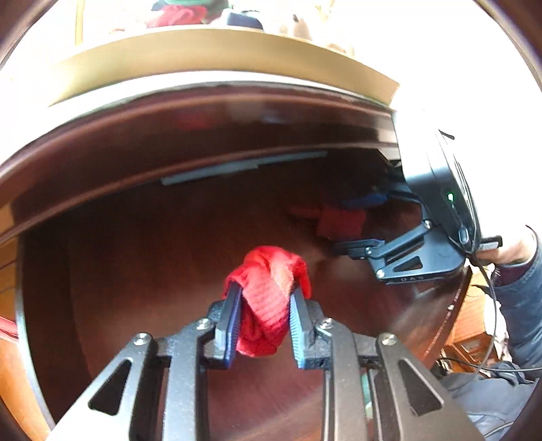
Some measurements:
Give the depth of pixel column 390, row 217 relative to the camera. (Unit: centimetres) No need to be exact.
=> approx. 26 cm
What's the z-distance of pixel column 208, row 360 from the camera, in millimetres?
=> approx. 63 mm
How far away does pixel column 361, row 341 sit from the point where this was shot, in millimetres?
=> approx. 68 mm
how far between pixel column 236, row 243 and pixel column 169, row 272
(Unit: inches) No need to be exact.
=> approx. 3 in
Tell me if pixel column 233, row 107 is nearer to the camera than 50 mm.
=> no
